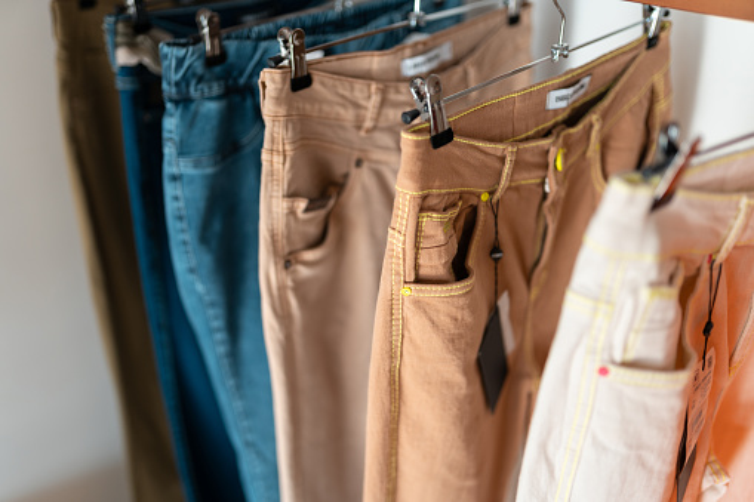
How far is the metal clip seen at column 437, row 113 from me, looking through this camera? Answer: 58.8 centimetres
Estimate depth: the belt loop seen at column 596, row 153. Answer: 71.3 centimetres
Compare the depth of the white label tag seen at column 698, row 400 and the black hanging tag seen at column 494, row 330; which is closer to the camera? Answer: the white label tag
